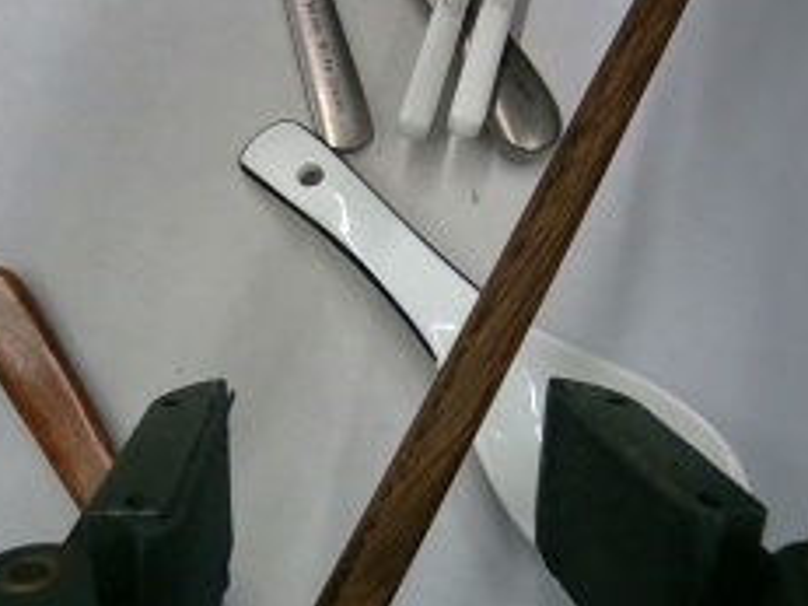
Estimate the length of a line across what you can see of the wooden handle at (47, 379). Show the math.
Actual span ≈ 1.4 cm
Edge pixels: (11, 402), (68, 367)
Span in the image = √((68 − 11)² + (402 − 367)²) = 67 px
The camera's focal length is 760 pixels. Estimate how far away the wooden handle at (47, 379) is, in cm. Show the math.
Depth = focal length × actual span / span in the image = 760 × 1.4 / 67 = 15.9 cm
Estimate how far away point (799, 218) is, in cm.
17.6
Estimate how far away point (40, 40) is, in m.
0.185
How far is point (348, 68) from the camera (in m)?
0.181
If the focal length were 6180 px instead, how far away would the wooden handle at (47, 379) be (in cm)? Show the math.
Depth = focal length × actual span / span in the image = 6180 × 1.4 / 67 = 129.1 cm
